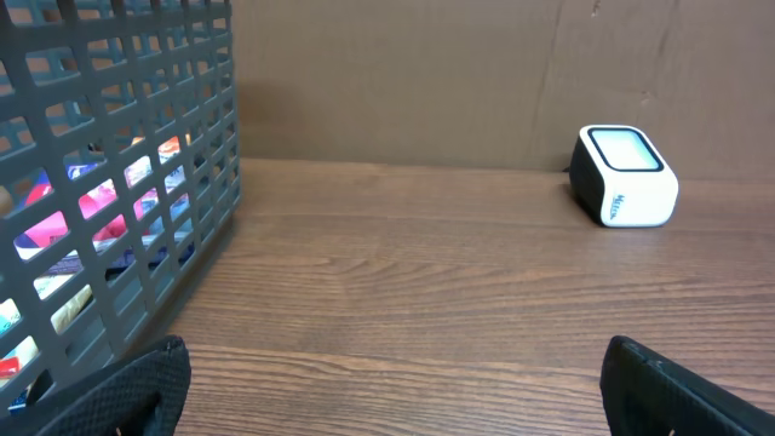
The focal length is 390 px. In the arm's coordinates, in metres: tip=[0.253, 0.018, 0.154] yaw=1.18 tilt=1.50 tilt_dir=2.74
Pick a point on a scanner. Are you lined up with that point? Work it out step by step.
Scanner: at (621, 178)
Going straight down, the gripper lands: below the picture
Offset right in the picture ≈ 0.270 m
Offset up in the picture ≈ 0.343 m
Picture right, in the arm's axes = (cos(yaw), sin(yaw)) = (cos(1.18), sin(1.18)) = (0.381, 0.925)
Picture up, in the arm's axes = (-sin(yaw), cos(yaw)) = (-0.925, 0.381)
Move = offset right · picture right + offset up · picture up = 0.270 · (0.381, 0.925) + 0.343 · (-0.925, 0.381) = (-0.214, 0.380) m
New position = tip + move = (0.253, 0.018) + (-0.214, 0.380) = (0.039, 0.398) m
Length of the move = √((-0.214)² + 0.380²) = 0.436 m
Lined up (within 0.02 m)? 0.436 ≥ 0.02, so no
